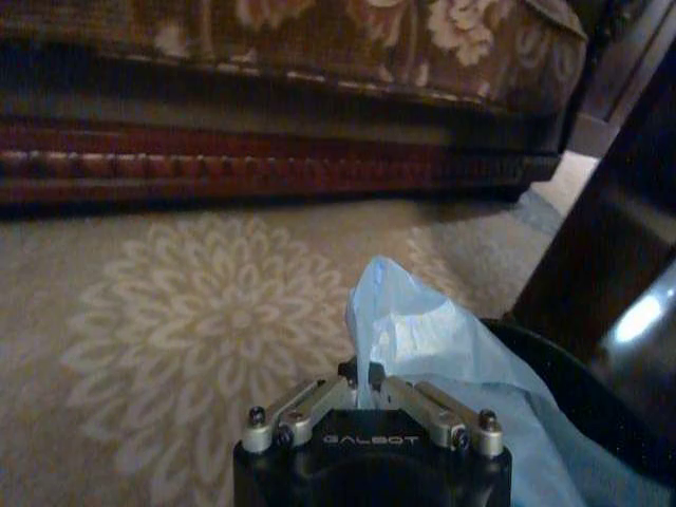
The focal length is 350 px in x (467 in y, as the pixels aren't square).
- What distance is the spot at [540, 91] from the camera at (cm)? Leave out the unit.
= 82.6
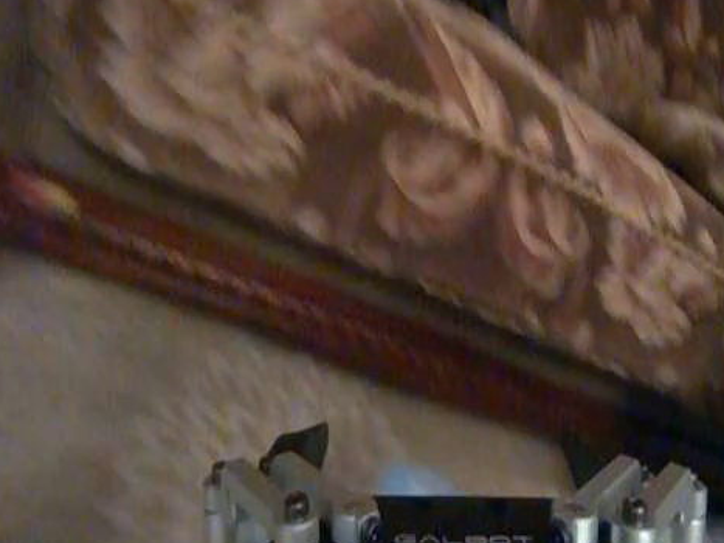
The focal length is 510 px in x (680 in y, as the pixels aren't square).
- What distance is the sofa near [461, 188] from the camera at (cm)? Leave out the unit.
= 59.0
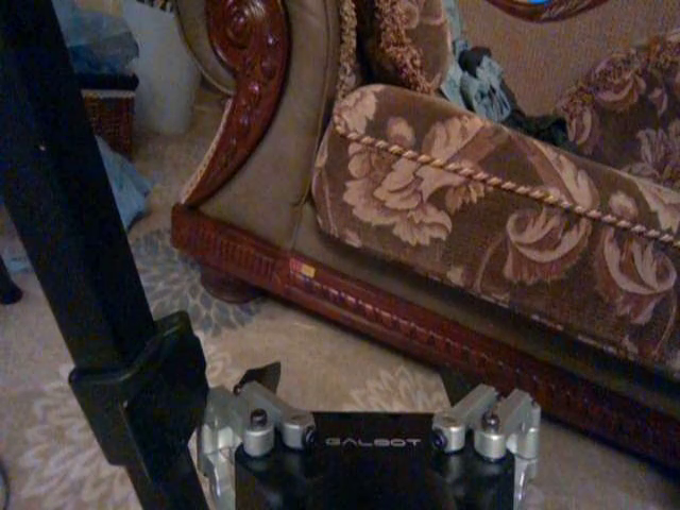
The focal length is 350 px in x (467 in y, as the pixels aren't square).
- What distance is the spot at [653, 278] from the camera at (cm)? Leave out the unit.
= 57.6
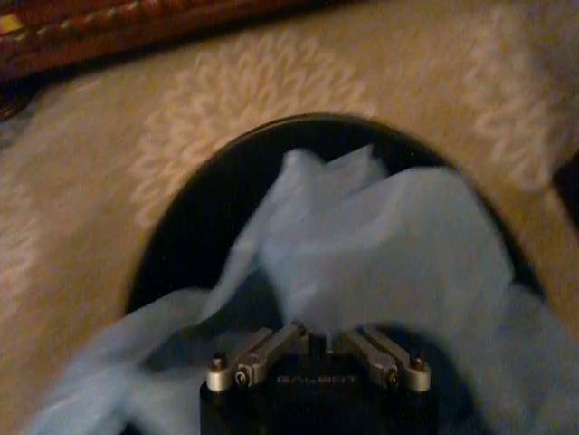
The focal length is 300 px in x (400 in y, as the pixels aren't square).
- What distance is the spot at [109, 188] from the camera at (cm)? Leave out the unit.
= 53.3
